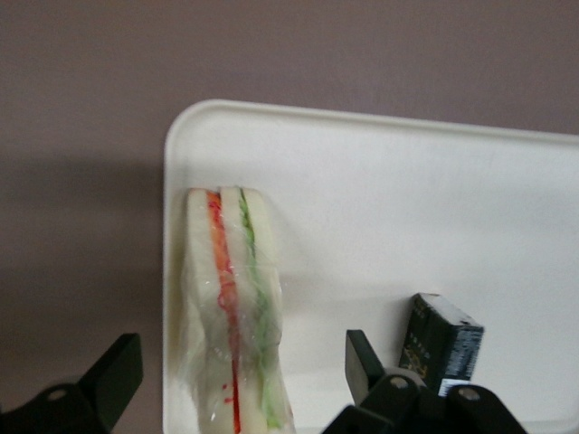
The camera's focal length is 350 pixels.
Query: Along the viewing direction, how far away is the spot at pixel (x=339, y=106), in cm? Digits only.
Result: 24.3
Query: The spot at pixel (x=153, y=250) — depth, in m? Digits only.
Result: 0.246
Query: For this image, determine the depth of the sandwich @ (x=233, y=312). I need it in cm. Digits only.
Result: 17.3
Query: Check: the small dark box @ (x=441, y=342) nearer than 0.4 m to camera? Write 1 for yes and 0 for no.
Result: 1
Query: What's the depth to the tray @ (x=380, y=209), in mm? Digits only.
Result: 258
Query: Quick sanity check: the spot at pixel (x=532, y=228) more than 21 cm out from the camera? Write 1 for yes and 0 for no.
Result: 1
